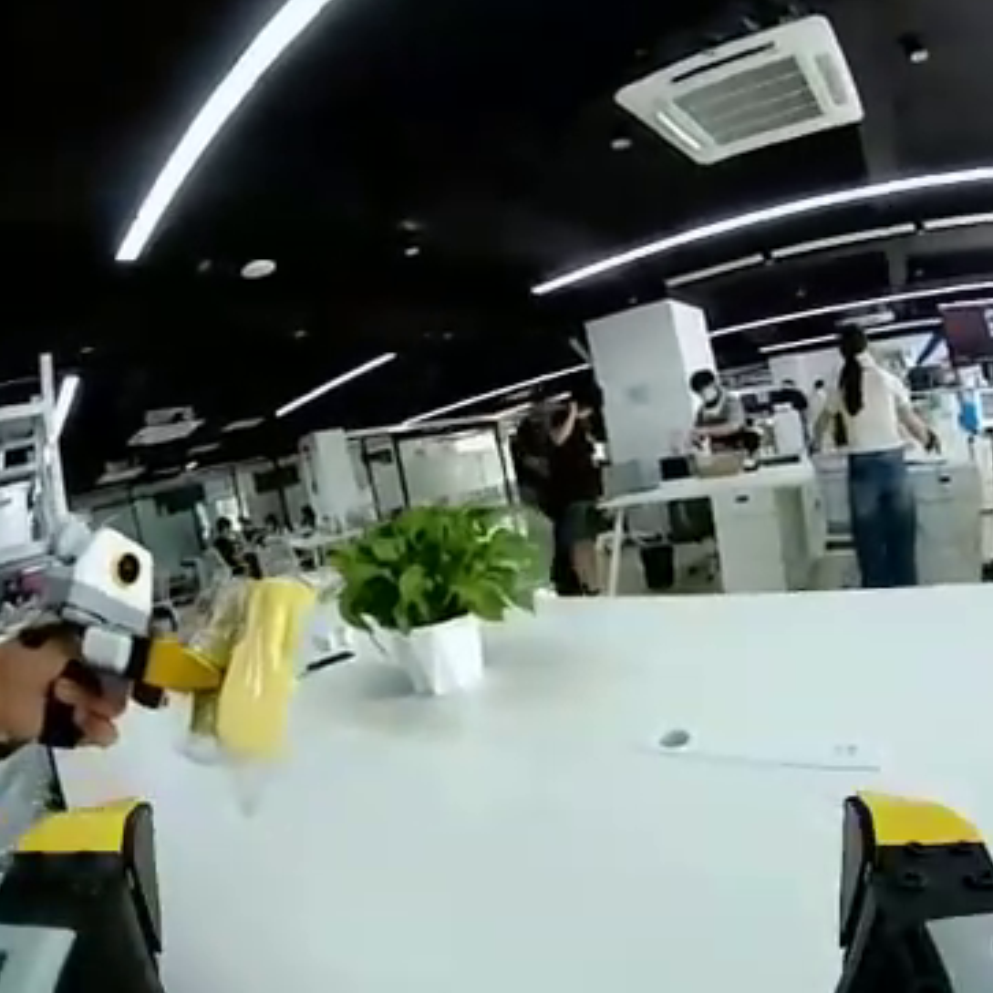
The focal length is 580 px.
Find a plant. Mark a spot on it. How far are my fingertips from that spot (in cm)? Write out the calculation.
Where the fingertips would meet: at (546, 793), depth ≈ 12.8 cm
Plant: at (444, 564), depth ≈ 91.2 cm
Ahead = object depth − fingertip depth = 91.2 − 12.8 = 78.4 cm
Right of the fingertips ≈ -9.7 cm
Down from the fingertips ≈ -4.4 cm
Distance = √(ahead² + right² + down²) = √(78.4² + (-9.7)² + (-4.4)²) = 79.1 cm
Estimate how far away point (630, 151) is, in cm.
242.0
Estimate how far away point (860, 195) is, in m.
2.557
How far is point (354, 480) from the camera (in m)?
5.899
